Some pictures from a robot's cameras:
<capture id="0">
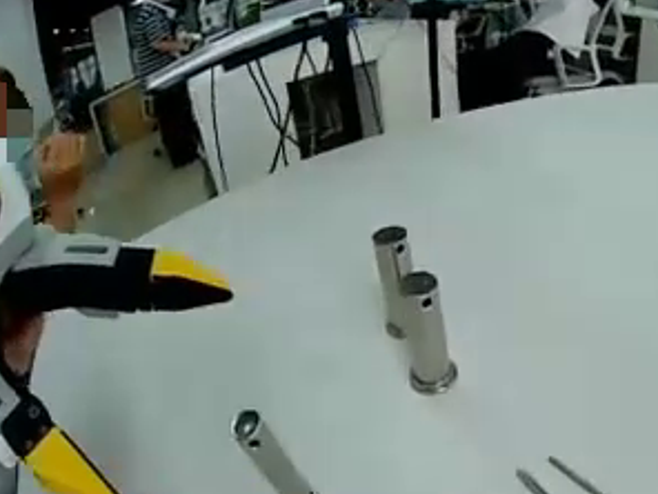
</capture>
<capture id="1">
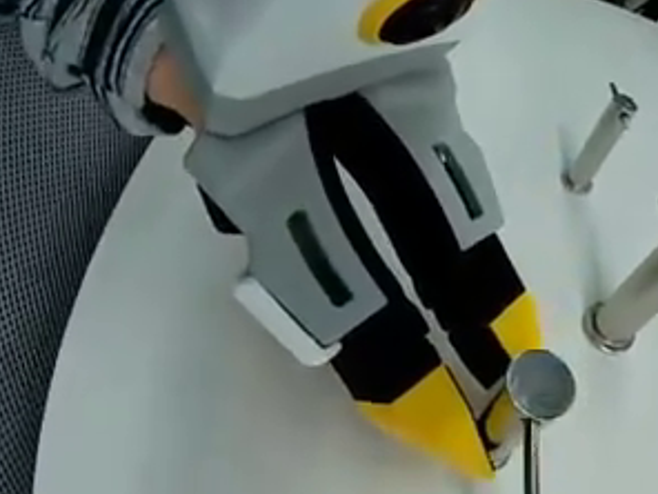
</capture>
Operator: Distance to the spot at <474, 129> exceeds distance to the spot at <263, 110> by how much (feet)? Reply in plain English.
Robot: The difference in camera distance, the spot at <474, 129> minus the spot at <263, 110>, is 0.5 ft.
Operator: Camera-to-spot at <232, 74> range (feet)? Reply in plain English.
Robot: Seen from the camera, the spot at <232, 74> lies at a depth of 0.3 ft.
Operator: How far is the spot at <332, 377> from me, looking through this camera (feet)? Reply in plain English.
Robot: The estimated depth of the spot at <332, 377> from the camera is 0.6 ft.
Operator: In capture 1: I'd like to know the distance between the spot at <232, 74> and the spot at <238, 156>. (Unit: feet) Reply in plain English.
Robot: The Euclidean distance from the spot at <232, 74> to the spot at <238, 156> measures 0.1 ft.
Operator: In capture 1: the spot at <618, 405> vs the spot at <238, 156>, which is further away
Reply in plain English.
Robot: For the spot at <618, 405> versus the spot at <238, 156>, the deeper object is the spot at <618, 405>.
